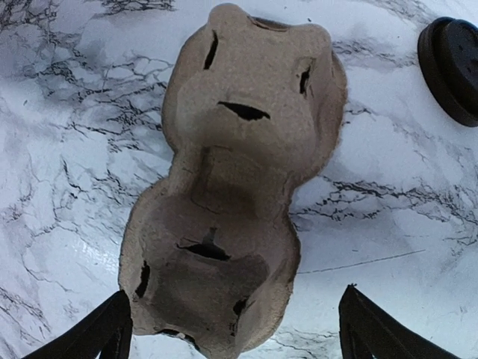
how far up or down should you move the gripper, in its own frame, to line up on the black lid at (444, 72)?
up by 97 millimetres
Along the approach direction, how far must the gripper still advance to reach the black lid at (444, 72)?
81 millimetres
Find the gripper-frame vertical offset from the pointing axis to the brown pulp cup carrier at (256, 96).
up by 72 millimetres
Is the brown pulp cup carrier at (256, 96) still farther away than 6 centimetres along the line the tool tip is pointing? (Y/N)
N
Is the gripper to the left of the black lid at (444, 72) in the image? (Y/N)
Y
